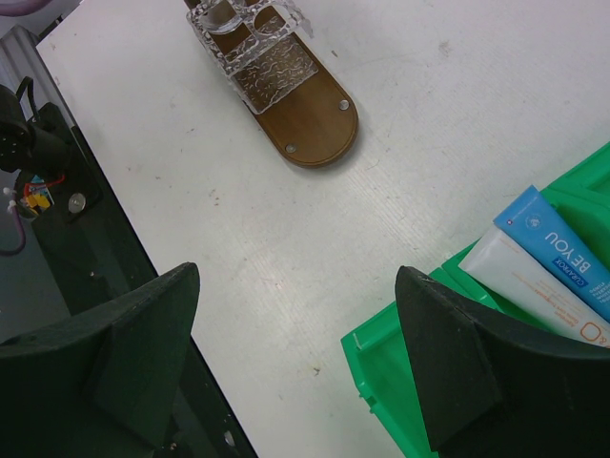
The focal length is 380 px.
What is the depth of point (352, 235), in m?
0.417
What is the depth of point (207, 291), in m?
0.454
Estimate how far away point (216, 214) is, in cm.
46.9
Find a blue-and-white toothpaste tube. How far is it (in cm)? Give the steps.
Position in the image: (530, 221)
Endpoints: (550, 271), (581, 240)
Size in the image = √((581 − 550)² + (271 − 240)²) = 44 px
Physical size ≈ 3.6 cm
Distance from the camera = focal length × physical size ÷ size in the image = 380 × 3.6 ÷ 44 = 31.1 cm
